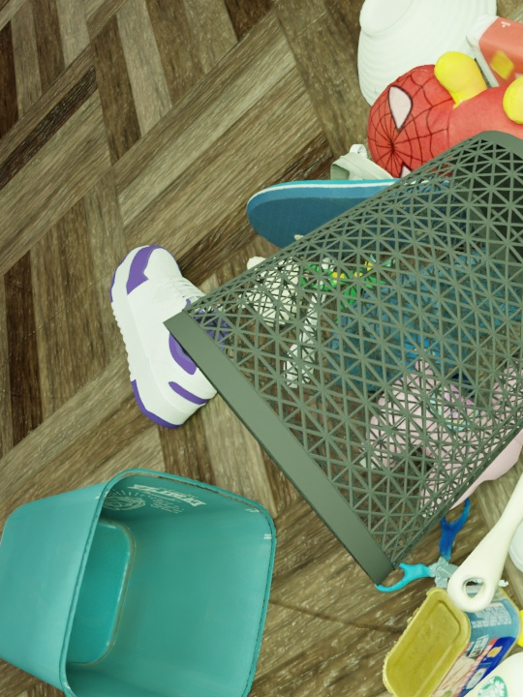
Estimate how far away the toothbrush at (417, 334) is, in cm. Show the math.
Edge pixels: (363, 333), (486, 333)
Real span across the view ≈ 11.3 cm
Span in the image = 486 - 363 = 123 px
Focal length ≈ 890 px
Distance = focal length × real span / span in the image = 890 × 11.3 / 123 = 81.8 cm
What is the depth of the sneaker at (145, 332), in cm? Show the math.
Edge pixels: (139, 246), (183, 424)
Real span across the view ≈ 20.5 cm
Span in the image = √((183 - 139)² + (424 - 246)²) = 183 px
Distance = focal length × real span / span in the image = 890 × 20.5 / 183 = 99.7 cm
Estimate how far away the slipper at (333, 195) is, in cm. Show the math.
Edge pixels: (253, 228), (371, 160)
Real span across the view ≈ 12.1 cm
Span in the image = √((371 - 253)² + (228 - 160)²) = 136 px
Distance = focal length × real span / span in the image = 890 × 12.1 / 136 = 79.2 cm
